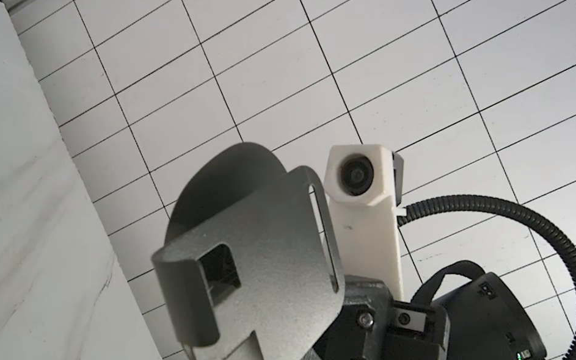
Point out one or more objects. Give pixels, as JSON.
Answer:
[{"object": "phone stand", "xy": [251, 281]}]

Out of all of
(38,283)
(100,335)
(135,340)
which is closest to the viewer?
(38,283)

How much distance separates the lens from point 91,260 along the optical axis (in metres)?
0.571

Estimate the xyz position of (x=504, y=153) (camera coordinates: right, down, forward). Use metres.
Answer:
(0.311, -0.034, 0.642)

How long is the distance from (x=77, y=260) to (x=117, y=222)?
13.6 centimetres

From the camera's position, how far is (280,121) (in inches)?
25.81

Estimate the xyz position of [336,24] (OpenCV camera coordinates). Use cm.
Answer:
(6.9, -21.8, 64.9)

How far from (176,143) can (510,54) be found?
1.675ft

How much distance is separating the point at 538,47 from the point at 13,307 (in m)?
0.747

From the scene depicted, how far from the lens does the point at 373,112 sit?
649 mm

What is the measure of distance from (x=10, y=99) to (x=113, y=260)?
10.48 inches

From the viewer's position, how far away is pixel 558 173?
0.639 meters

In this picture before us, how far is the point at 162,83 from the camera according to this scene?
66.2 cm

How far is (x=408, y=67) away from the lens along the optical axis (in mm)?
646

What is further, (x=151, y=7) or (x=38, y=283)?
(x=151, y=7)

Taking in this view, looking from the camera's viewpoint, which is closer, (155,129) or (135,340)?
(135,340)

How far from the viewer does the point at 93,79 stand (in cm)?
66.7

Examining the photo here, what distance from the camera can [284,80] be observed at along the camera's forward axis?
2.145 ft
